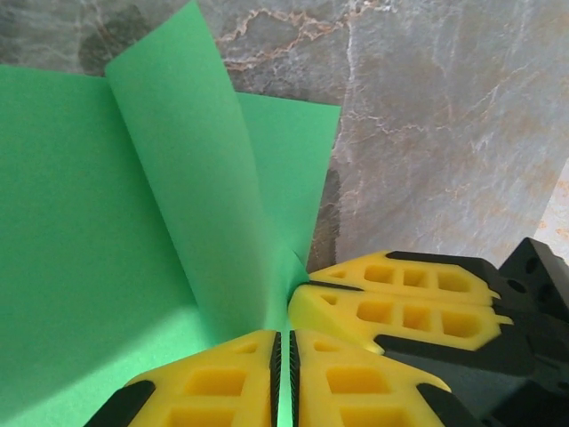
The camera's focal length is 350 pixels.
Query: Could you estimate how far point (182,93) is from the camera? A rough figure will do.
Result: 6 centimeters
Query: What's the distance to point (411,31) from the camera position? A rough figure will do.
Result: 12 centimeters
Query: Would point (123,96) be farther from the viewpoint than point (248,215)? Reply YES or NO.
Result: NO
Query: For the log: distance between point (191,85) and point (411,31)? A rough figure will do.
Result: 9 centimeters
